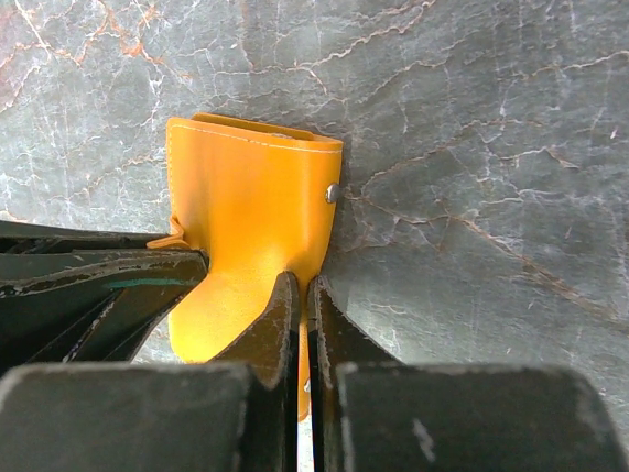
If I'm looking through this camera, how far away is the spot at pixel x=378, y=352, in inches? approx. 3.3 inches
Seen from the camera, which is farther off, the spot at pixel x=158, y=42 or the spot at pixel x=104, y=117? the spot at pixel x=104, y=117
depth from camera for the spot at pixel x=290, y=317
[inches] approx. 4.1 inches
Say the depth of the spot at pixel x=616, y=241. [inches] approx. 4.2 inches
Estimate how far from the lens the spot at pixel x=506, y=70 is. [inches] approx. 4.4 inches
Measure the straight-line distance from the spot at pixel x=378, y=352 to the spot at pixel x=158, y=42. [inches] approx. 6.6 inches
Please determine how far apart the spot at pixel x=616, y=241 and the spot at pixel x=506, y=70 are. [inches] approx. 2.0 inches
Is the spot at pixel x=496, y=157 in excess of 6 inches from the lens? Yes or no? no
